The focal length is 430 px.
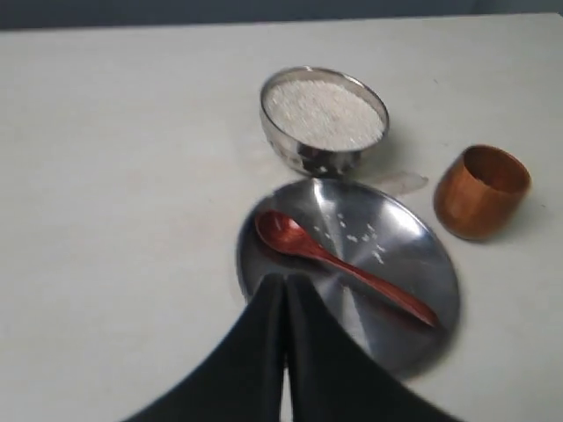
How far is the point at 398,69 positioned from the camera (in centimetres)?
67.1

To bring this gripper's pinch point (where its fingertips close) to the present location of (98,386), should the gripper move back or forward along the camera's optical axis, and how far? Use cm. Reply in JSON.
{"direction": "forward", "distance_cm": 19.0}

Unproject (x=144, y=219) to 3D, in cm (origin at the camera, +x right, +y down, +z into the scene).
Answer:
(-12.7, 2.6, 40.8)

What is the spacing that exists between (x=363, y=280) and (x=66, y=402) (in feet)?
0.804

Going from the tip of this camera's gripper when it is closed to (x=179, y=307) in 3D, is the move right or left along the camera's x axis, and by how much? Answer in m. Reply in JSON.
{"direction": "left", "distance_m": 0.084}

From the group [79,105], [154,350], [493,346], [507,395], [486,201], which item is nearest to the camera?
[154,350]

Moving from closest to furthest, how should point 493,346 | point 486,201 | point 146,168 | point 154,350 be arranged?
point 154,350 < point 493,346 < point 486,201 < point 146,168

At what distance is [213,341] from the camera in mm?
343

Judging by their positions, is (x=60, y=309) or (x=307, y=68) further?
(x=307, y=68)

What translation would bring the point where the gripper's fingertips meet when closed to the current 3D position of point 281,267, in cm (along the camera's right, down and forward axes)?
(0.0, 3.7, 27.4)

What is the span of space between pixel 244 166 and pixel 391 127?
213 mm

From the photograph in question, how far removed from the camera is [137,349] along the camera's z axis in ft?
1.084

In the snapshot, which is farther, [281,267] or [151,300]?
[281,267]

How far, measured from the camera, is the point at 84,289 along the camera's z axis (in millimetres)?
354

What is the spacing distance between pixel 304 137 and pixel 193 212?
0.446 ft

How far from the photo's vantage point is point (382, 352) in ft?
1.170

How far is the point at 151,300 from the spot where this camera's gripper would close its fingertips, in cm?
26.7

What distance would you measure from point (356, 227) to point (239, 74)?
0.278 metres

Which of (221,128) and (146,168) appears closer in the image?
(146,168)

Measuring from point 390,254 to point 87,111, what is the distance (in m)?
0.363

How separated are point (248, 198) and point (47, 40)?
35.3cm

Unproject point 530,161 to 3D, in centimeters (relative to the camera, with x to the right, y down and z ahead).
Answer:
(32.5, -3.9, 57.0)

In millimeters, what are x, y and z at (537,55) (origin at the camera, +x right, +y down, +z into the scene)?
(459, -243, 783)

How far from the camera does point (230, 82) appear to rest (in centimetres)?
57.3

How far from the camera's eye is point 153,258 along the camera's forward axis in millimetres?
382

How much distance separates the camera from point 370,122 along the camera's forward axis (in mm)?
470

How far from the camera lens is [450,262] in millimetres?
424
